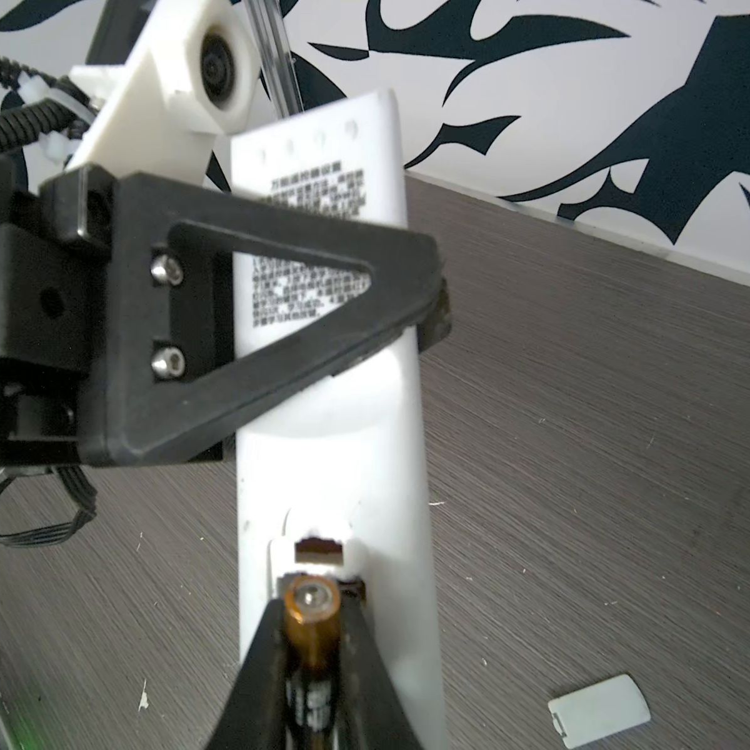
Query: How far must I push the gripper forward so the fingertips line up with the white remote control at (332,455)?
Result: 0.019 meters
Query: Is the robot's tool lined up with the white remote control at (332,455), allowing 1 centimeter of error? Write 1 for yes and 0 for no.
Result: 0
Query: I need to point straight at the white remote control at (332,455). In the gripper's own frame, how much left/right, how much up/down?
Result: right by 0.005 meters, then up by 0.028 meters
